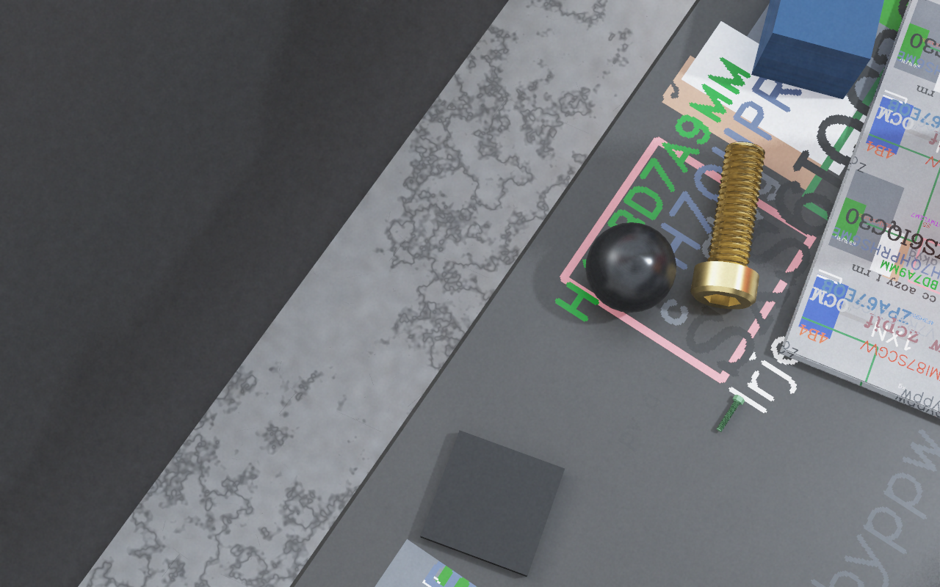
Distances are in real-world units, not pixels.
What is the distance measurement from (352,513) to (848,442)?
0.237 m

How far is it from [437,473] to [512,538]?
0.154ft

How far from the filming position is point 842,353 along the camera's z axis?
0.665 meters

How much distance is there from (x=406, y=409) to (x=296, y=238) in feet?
0.720

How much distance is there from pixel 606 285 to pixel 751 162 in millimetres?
98

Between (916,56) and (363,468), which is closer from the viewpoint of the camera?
(916,56)

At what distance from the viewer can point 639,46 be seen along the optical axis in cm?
157.2

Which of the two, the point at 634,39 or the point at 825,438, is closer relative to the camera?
the point at 825,438

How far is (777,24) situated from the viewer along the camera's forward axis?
2.192ft

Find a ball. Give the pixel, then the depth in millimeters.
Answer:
[631, 267], 641 millimeters

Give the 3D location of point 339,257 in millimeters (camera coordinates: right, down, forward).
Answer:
(-140, -39, 1499)

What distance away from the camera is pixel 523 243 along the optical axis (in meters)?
1.507

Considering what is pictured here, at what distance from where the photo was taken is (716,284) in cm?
65.2

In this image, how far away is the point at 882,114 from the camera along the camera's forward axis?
2.290 ft

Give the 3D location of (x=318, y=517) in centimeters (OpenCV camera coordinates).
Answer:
(-15.5, 22.9, 142.4)

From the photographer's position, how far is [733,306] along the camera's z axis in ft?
2.200

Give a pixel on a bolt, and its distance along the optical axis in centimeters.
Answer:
(731,412), 66.3 centimeters

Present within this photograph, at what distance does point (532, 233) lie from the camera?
4.954 ft

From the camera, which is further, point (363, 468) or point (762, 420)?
point (363, 468)
